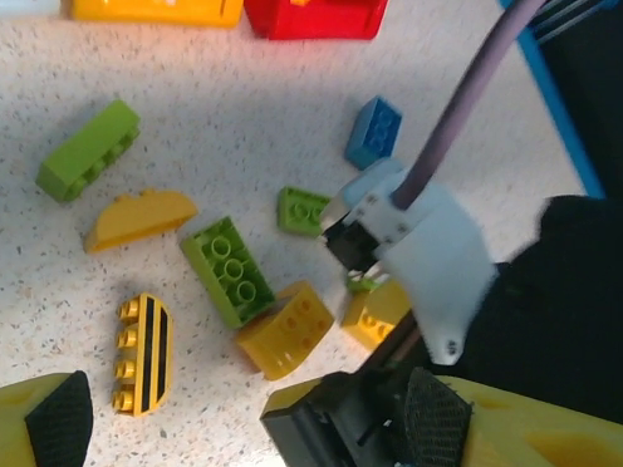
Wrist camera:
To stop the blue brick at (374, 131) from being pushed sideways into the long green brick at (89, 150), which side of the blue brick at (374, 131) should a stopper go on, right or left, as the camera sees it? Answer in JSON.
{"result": "left"}
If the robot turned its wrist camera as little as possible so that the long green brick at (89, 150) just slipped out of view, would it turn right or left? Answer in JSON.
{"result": "right"}
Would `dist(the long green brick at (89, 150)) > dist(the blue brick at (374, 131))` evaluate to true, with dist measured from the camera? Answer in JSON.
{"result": "no"}
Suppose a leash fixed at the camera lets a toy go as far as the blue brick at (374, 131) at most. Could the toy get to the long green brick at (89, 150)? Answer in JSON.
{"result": "yes"}
